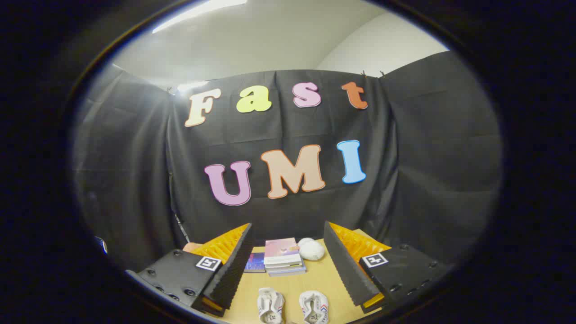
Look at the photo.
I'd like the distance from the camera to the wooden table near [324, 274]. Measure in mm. Around 470 millimeters
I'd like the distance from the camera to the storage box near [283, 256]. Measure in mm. Around 548 millimeters
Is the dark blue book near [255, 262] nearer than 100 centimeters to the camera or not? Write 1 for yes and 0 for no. 1
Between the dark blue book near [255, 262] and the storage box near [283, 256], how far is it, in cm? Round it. Around 16 centimeters
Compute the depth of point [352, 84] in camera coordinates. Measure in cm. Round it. Around 100 centimeters
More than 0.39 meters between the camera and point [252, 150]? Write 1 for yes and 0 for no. 1
